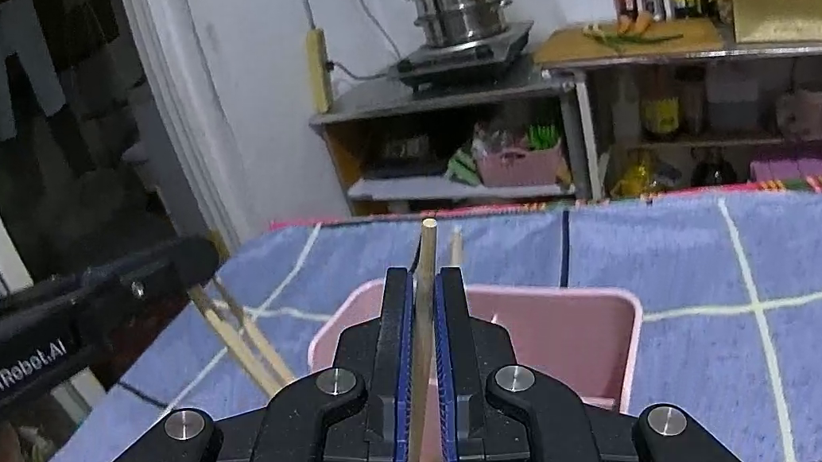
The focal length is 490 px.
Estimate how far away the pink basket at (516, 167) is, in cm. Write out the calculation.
True size ≈ 21.7 cm
Opposite edges: (479, 172), (562, 162)
Size in the image = sqrt((562 - 479)^2 + (172 - 162)^2) = 84 px
Distance = focal length * true size / size in the image = 490 * 21.7 / 84 = 126.6 cm
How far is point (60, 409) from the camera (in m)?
0.77
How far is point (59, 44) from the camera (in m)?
2.27
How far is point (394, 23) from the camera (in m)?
1.71
